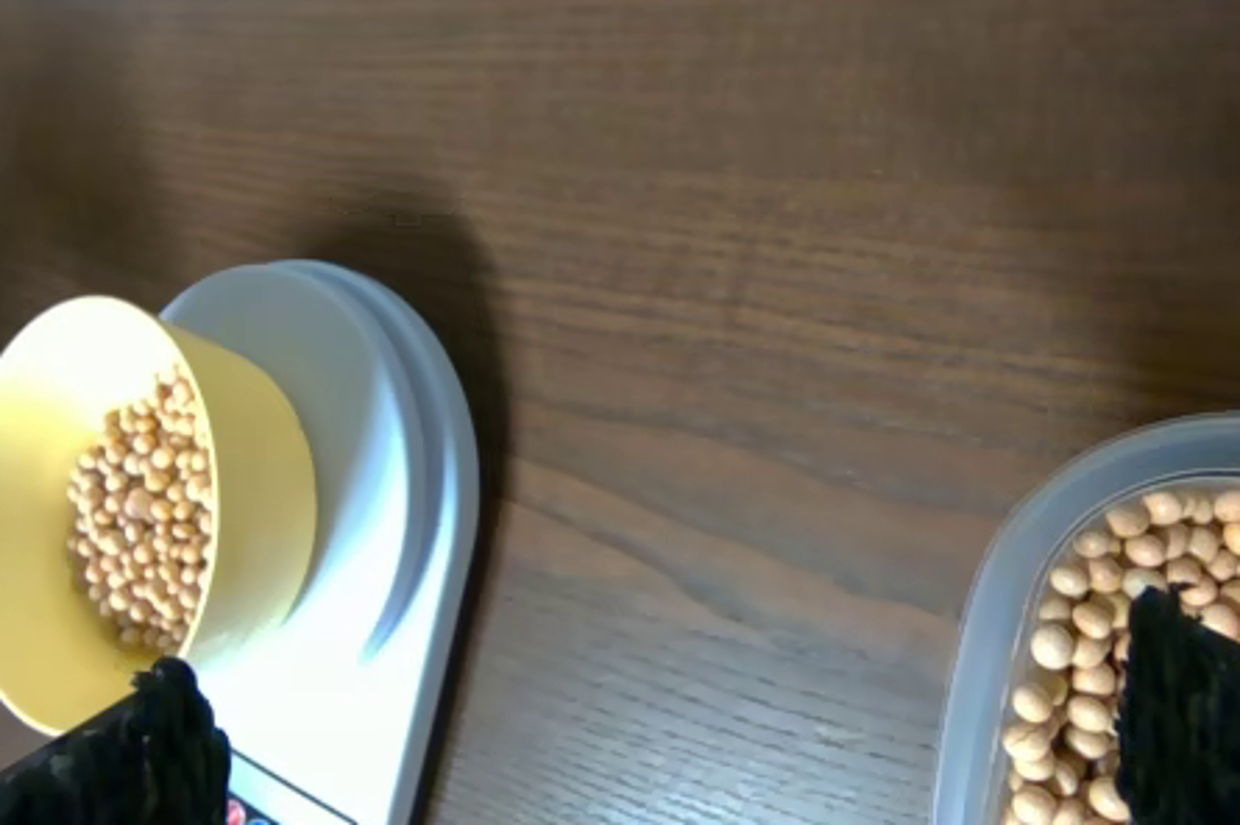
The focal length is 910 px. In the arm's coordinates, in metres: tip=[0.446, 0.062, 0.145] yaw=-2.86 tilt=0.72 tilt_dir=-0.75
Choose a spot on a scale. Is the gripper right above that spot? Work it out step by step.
Scale: pixel (327, 692)
Where the gripper would land: (885, 627)
Offset right in the picture ~ -0.165 m
Offset up in the picture ~ -0.024 m
Picture right, in the arm's axes = (cos(yaw), sin(yaw)) = (cos(-2.86), sin(-2.86)) = (-0.961, -0.278)
Picture up, in the arm's axes = (-sin(yaw), cos(yaw)) = (0.278, -0.961)
Move = offset right * picture right + offset up * picture up = -0.165 * (-0.961, -0.278) + (-0.024) * (0.278, -0.961) = (0.152, 0.069) m
Target = tip + move = (0.446, 0.062) + (0.152, 0.069) = (0.598, 0.131) m
Length of the move = sqrt(0.152**2 + 0.069**2) = 0.167 m
Lined up (within 0.02 m)? 0.167 >= 0.02, so no
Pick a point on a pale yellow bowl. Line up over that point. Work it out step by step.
Pale yellow bowl: pixel (79, 363)
Where the gripper would land: (885, 627)
Offset right in the picture ~ -0.220 m
Offset up in the picture ~ 0.074 m
Picture right, in the arm's axes = (cos(yaw), sin(yaw)) = (cos(-2.86), sin(-2.86)) = (-0.961, -0.278)
Picture up, in the arm's axes = (-sin(yaw), cos(yaw)) = (0.278, -0.961)
Move = offset right * picture right + offset up * picture up = -0.220 * (-0.961, -0.278) + 0.074 * (0.278, -0.961) = (0.232, -0.010) m
Target = tip + move = (0.446, 0.062) + (0.232, -0.010) = (0.678, 0.052) m
Length of the move = sqrt(0.232**2 + (-0.010)**2) = 0.232 m
Lined up before the move (within 0.02 m)? 0.232 >= 0.02, so no
